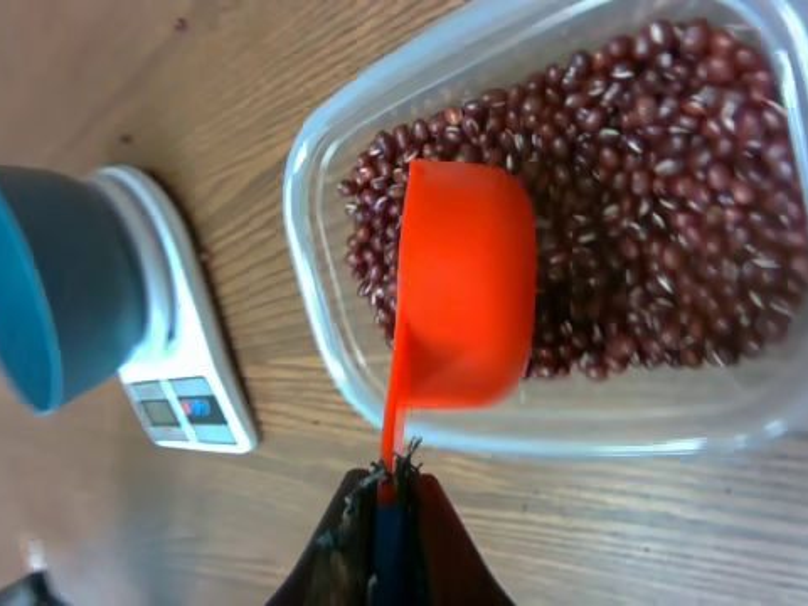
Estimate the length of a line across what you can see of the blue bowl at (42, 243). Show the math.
Physical size ≈ 13.9 cm
Opposite edges: (8, 167), (97, 384)
Size in pixels = √((97 − 8)² + (384 − 167)²) = 235 px
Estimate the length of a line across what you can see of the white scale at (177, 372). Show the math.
Physical size ≈ 21.7 cm
Opposite edges: (111, 167), (202, 450)
Size in pixels = √((202 − 111)² + (450 − 167)²) = 297 px
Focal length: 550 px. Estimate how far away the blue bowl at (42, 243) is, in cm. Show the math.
Distance = focal length × physical size ÷ size in pixels = 550 × 13.9 ÷ 235 = 32.5 cm
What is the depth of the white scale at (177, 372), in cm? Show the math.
Distance = focal length × physical size ÷ size in pixels = 550 × 21.7 ÷ 297 = 40.2 cm
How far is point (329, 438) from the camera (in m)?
0.336
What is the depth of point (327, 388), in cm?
32.5
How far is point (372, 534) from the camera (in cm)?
7.1
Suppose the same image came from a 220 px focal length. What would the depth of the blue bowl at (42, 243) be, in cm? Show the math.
Distance = focal length × physical size ÷ size in pixels = 220 × 13.9 ÷ 235 = 13.0 cm
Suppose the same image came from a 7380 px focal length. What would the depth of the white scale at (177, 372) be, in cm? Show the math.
Distance = focal length × physical size ÷ size in pixels = 7380 × 21.7 ÷ 297 = 539.2 cm
